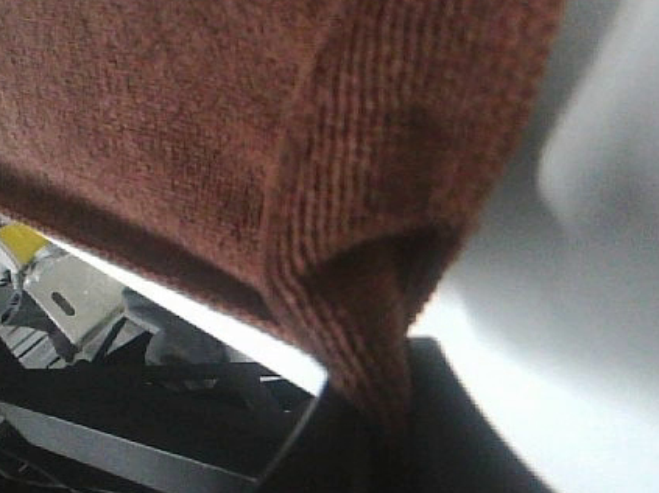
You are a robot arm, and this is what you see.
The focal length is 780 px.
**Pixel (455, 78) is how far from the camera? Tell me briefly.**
Somewhere near 101 mm.

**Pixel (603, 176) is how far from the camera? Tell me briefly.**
Somewhere near 100 mm.

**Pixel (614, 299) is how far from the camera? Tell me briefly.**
Somewhere near 114 mm.

